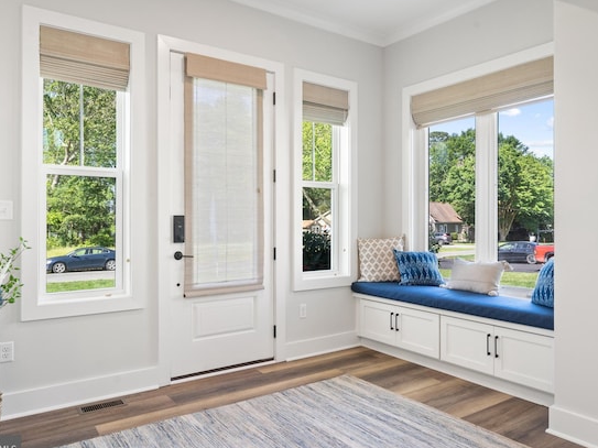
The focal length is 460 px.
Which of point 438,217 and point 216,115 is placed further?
point 438,217

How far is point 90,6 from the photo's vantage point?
313 centimetres

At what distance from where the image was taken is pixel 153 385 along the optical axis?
11.0 feet

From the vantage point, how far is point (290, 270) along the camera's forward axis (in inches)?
161

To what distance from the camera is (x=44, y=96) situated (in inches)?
121

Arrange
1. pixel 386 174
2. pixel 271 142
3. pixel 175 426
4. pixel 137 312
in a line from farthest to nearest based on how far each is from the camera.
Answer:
pixel 386 174 → pixel 271 142 → pixel 137 312 → pixel 175 426

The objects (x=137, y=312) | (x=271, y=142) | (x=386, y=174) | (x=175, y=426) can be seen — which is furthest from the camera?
(x=386, y=174)

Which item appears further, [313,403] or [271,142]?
[271,142]

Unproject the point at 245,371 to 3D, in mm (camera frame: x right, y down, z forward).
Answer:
(-439, 1199, 3746)

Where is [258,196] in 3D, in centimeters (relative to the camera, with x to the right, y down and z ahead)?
(-34, -23, 390)

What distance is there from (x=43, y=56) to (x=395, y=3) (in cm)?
279

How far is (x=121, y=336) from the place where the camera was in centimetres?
325

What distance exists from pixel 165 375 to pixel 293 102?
8.15 ft

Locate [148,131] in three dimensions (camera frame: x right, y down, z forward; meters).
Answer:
(-1.10, -0.67, 3.36)

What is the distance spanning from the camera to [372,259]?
445cm

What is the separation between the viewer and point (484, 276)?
3712 mm

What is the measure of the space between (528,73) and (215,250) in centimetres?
277

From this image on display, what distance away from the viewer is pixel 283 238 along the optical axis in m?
4.04

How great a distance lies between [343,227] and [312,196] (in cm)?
46

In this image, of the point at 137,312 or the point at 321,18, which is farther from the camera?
the point at 321,18

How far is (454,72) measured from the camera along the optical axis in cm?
407

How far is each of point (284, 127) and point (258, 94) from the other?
0.36 meters

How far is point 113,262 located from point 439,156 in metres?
3.02
